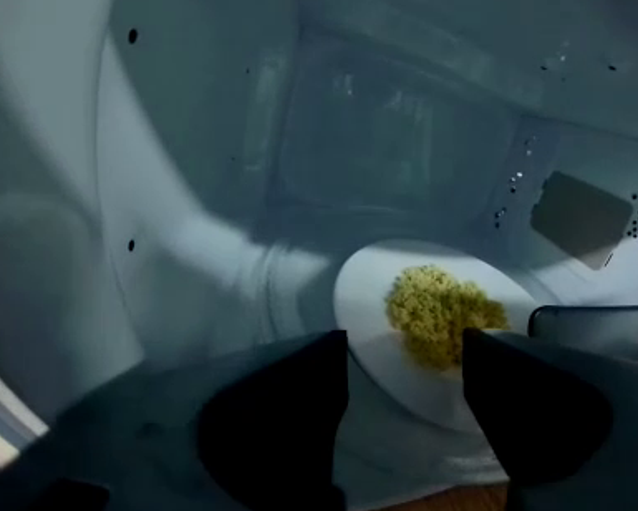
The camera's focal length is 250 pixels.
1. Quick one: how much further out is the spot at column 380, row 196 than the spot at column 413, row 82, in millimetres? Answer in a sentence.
The gap is 74 mm.
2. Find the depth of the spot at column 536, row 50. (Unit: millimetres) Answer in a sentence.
It's 89 mm away.
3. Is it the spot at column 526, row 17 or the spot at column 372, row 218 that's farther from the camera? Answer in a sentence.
The spot at column 372, row 218 is further away.
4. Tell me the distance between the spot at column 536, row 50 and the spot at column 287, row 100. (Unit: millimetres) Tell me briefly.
218 mm
